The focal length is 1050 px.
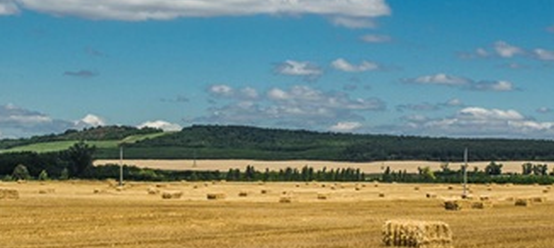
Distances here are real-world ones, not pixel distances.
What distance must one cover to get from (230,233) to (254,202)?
27.9 m

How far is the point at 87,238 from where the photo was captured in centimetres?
3056

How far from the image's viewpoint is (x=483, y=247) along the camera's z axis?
96.7 feet

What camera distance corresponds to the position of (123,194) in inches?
2845

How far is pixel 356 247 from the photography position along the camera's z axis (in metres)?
29.0

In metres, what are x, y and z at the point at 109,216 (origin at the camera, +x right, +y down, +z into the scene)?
(-6.52, 3.61, 41.61)

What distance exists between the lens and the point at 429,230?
28948 mm

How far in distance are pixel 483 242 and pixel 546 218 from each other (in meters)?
19.8

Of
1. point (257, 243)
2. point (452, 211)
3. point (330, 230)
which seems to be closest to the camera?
point (257, 243)

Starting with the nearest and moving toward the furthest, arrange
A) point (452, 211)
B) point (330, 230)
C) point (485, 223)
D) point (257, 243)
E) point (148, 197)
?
point (257, 243)
point (330, 230)
point (485, 223)
point (452, 211)
point (148, 197)

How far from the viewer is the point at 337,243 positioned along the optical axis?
30096 mm

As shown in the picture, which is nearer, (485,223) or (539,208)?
(485,223)

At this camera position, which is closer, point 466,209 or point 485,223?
point 485,223

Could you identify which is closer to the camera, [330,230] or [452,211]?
[330,230]

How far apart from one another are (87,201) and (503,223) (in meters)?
25.4

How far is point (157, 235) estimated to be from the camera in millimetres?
32767

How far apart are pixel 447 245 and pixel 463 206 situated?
32.9 m

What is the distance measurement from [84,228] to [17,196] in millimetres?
27174

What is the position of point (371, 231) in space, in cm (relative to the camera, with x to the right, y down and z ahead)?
(321, 367, 3582)

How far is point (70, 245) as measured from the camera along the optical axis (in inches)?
1100

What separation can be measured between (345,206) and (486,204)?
9120 millimetres

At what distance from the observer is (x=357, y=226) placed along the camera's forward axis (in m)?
38.8

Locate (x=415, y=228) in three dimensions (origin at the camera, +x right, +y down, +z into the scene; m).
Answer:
(3.78, 2.85, 28.65)
